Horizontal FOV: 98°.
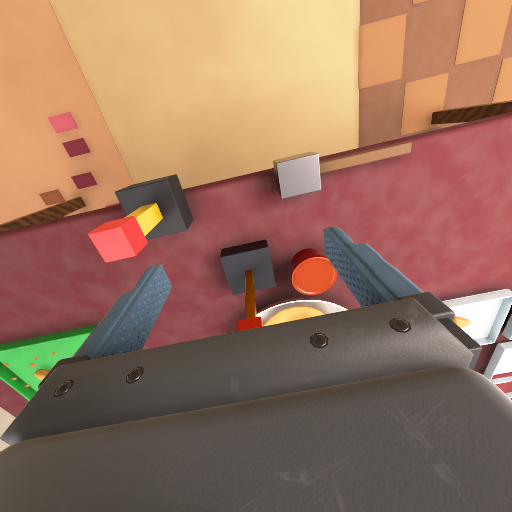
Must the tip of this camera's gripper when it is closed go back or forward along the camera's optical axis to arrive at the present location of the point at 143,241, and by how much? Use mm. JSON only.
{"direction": "forward", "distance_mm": 138}

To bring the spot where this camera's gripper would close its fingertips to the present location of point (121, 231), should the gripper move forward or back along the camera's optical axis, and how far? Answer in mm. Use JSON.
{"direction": "forward", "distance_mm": 99}

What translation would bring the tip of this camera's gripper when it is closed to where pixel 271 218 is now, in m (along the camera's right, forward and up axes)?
(0.040, 0.299, 0.079)

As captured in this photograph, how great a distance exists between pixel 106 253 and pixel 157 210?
4.87 inches

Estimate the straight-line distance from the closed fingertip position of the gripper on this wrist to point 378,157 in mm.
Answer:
370

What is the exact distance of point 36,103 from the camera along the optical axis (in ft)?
3.00

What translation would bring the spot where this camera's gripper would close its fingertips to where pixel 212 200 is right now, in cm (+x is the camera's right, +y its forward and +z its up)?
(-7.6, 27.5, 11.0)

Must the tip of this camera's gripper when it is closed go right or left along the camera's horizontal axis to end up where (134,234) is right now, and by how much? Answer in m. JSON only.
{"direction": "left", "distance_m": 0.143}

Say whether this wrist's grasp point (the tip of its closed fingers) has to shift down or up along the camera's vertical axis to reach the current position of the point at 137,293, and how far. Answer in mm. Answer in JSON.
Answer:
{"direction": "down", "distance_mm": 19}

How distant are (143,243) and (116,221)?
0.04 meters

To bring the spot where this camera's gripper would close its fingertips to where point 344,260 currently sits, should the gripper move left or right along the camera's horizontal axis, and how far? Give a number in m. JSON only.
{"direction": "right", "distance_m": 0.055}

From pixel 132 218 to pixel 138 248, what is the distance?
1.52 inches

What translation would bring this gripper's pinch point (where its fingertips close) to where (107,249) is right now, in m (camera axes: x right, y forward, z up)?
(-0.167, 0.108, 0.010)

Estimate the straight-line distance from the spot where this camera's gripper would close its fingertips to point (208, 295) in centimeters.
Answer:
40.9

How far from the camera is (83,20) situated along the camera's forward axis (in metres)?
0.81

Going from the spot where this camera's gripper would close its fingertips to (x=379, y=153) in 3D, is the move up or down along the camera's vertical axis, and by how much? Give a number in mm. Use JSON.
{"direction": "up", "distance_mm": 182}

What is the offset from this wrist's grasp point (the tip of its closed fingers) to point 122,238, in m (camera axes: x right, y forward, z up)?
(-0.146, 0.103, 0.022)

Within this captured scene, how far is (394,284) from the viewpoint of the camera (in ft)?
0.28

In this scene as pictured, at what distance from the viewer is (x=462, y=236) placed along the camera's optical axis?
0.49 meters

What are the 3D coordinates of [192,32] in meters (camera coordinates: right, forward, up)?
(-0.242, 0.838, 0.851)
